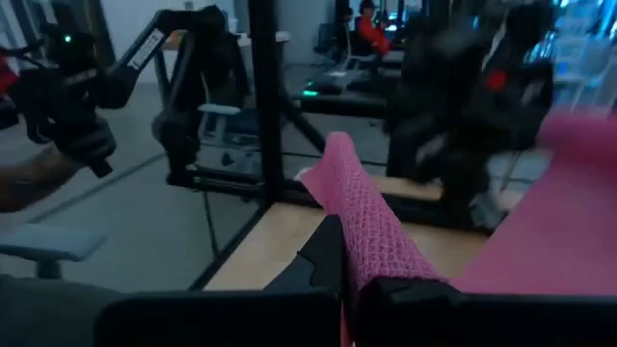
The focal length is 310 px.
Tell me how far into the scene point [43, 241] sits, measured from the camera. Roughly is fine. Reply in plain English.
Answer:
The distance between the lens and point [43, 241] is 75 cm.
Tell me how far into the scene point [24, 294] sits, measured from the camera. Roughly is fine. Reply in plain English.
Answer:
The distance between the lens and point [24, 294] is 60 cm.
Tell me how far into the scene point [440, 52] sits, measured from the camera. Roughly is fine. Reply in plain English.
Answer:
The distance between the lens and point [440, 52] is 31 cm.
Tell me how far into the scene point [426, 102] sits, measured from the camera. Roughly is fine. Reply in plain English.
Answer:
The distance between the lens and point [426, 102] is 32 cm.
